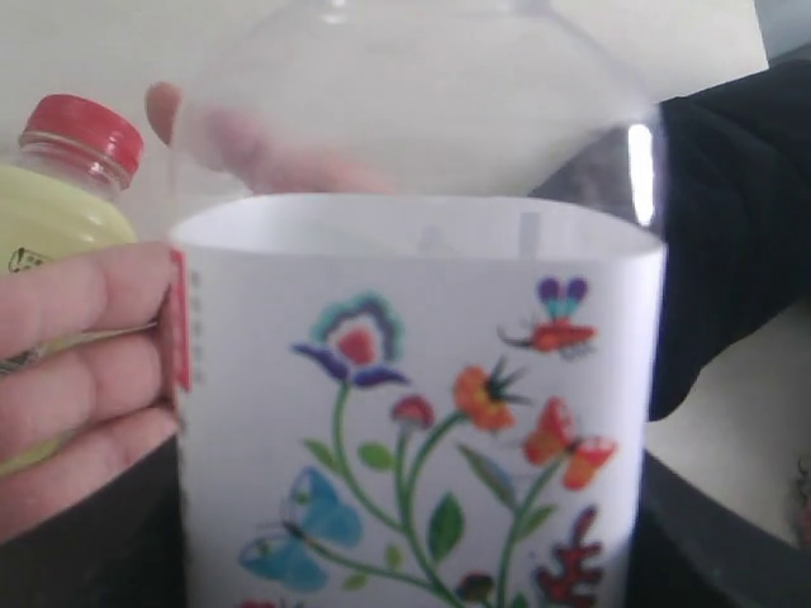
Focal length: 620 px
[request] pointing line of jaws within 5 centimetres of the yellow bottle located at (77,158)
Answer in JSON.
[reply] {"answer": false}
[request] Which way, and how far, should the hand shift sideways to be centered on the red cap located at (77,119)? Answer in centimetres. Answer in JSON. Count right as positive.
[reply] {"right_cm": -12.3}
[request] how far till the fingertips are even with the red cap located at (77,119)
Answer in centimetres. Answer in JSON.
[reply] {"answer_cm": 13.9}
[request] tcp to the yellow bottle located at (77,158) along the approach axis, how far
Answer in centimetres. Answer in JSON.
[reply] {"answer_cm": 13.1}
